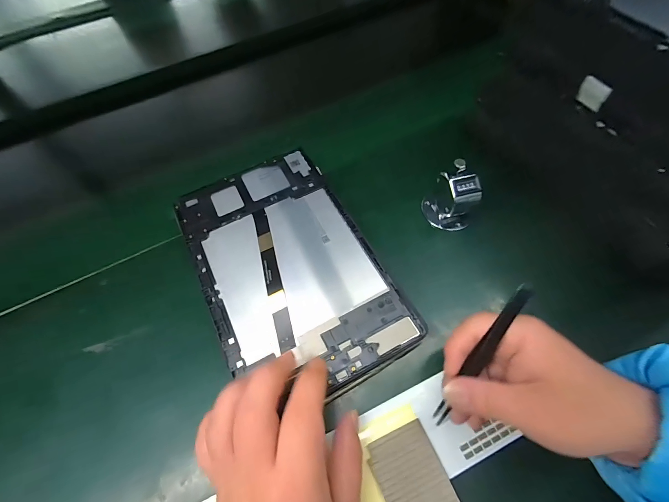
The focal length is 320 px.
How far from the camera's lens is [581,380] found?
0.196m

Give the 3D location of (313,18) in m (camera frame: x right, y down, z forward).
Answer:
(-0.053, -0.595, 0.821)

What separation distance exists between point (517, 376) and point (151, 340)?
1.488 feet

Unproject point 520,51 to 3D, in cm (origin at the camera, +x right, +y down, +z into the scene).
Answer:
(16.2, -17.4, 28.0)

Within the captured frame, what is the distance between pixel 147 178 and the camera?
3.090ft

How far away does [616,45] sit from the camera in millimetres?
217

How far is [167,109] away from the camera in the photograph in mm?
911

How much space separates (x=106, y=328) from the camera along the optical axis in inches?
16.11

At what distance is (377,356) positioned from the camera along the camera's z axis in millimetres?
251

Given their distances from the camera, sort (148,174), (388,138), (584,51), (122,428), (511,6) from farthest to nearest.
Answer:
(148,174), (388,138), (122,428), (511,6), (584,51)

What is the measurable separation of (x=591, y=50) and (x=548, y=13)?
0.047 metres

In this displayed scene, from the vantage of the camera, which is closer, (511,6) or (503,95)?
(511,6)

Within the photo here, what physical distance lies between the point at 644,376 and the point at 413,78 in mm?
418

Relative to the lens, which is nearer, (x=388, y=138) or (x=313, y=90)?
(x=388, y=138)

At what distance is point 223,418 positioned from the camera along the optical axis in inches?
7.16

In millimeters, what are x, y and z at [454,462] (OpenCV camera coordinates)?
(88, 156, 236)

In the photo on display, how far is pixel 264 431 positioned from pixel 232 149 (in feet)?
3.215

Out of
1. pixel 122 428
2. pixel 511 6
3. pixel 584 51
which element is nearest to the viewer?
pixel 584 51

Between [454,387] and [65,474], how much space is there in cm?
40.6

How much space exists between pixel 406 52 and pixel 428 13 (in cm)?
9.8

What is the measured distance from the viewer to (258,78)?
936 mm

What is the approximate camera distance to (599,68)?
0.231m

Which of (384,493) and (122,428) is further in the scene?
(122,428)
